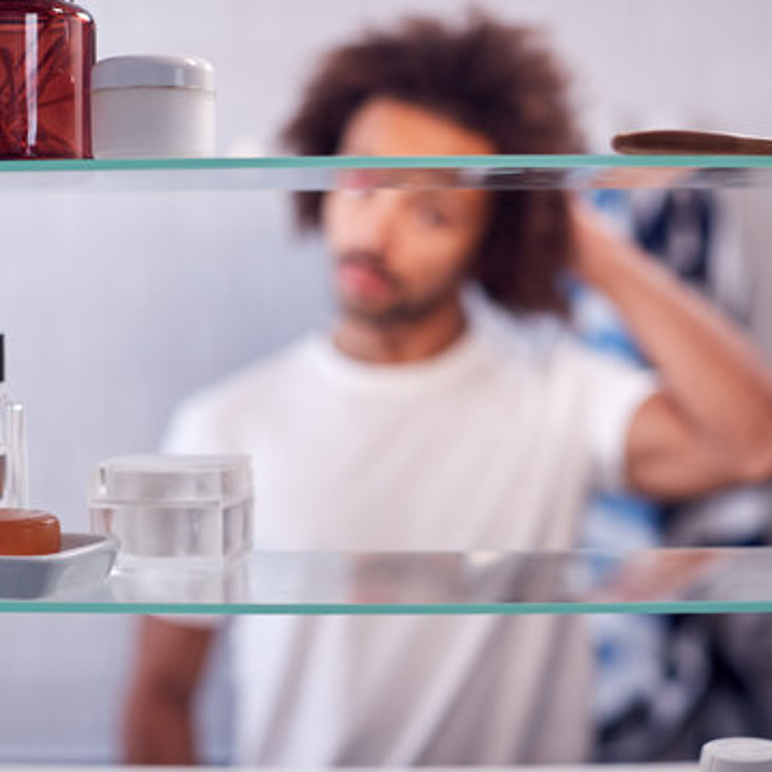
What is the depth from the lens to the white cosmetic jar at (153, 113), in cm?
47.2
